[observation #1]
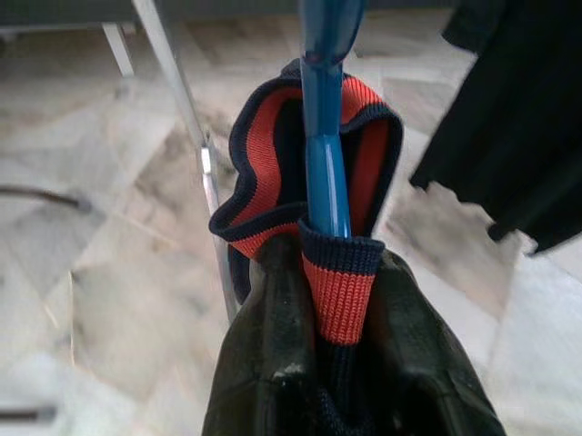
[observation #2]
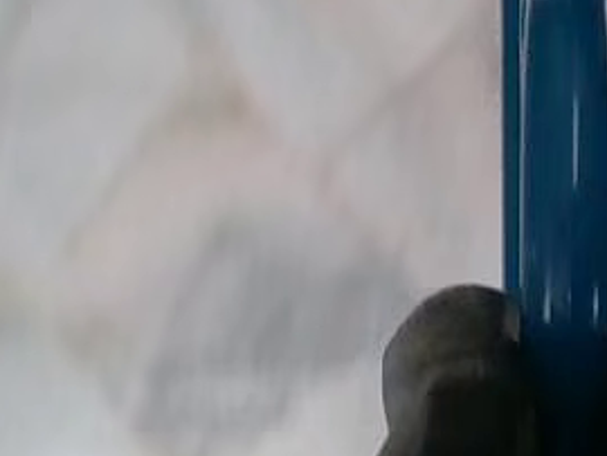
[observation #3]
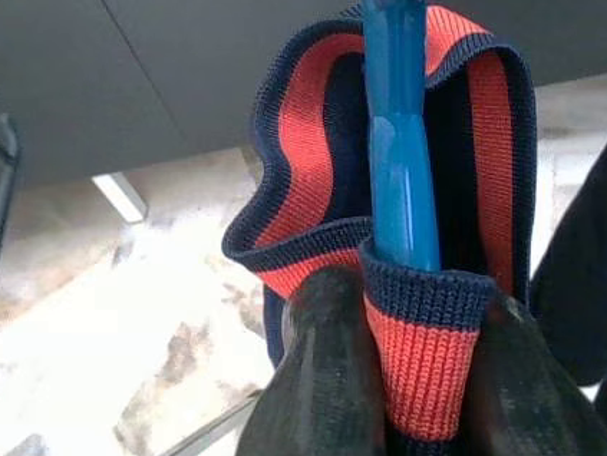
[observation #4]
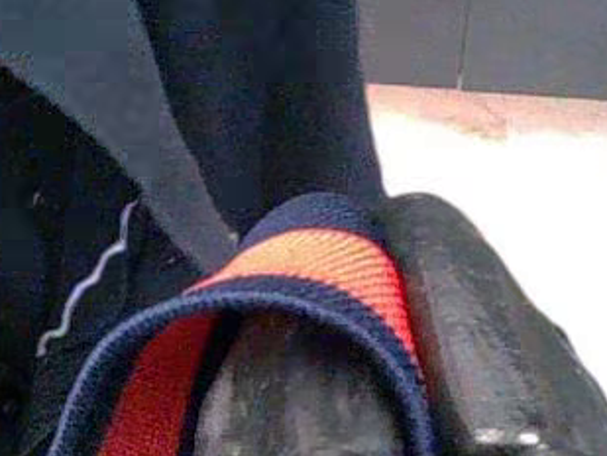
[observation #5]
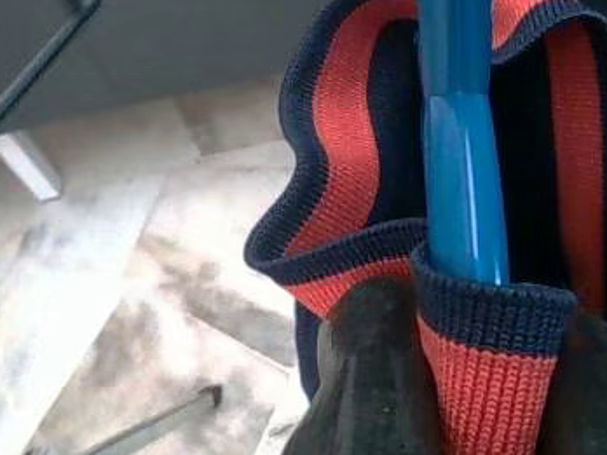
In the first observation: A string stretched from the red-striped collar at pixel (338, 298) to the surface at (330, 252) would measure 0.008 meters.
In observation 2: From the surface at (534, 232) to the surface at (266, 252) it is 0.625 meters.
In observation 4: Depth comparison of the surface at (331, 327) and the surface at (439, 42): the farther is the surface at (439, 42).
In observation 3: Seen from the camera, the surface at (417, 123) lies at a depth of 0.072 meters.
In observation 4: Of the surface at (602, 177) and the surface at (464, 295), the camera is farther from the surface at (602, 177).
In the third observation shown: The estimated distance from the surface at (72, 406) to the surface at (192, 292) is 0.277 meters.
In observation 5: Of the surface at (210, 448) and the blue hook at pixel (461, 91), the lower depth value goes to the blue hook at pixel (461, 91).
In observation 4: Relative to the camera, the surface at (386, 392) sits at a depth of 0.060 meters.
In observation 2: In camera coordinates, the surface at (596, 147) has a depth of 0.080 meters.
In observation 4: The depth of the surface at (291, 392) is 0.060 meters.
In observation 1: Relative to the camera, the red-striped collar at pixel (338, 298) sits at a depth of 0.063 meters.
